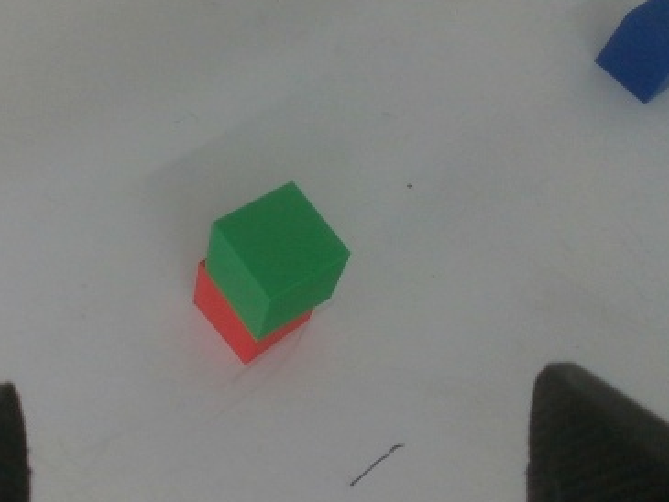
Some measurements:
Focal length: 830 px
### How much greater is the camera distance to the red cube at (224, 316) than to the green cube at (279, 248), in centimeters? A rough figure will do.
6 centimeters

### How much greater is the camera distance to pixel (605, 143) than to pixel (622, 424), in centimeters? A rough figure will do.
53 centimeters

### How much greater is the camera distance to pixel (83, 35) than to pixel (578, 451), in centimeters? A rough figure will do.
51 centimeters

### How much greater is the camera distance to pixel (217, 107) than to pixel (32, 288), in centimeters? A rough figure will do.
10 centimeters

